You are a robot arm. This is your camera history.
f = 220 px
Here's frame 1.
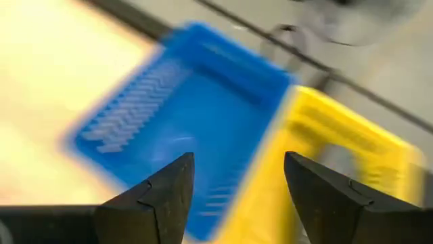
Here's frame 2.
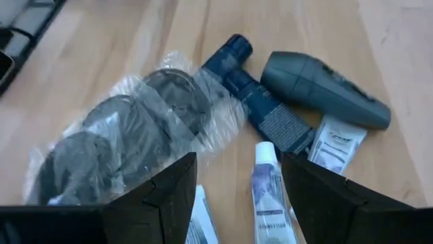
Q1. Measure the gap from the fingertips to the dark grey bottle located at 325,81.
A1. 4.4 inches

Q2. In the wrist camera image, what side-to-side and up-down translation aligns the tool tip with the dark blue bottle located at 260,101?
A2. Right by 1.0 inches / up by 0.3 inches

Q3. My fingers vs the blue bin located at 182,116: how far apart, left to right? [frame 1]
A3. Left by 1.8 inches

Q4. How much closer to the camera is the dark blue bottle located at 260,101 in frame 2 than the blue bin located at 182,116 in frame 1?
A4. 1.3 inches

